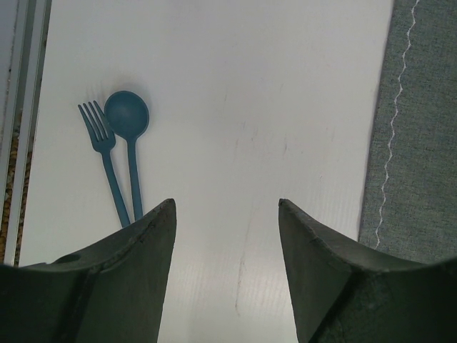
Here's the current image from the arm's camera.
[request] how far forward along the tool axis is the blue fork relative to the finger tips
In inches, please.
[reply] 5 in
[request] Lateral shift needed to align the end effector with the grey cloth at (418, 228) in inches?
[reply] 8 in to the right
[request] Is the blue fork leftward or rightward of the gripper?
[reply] Left
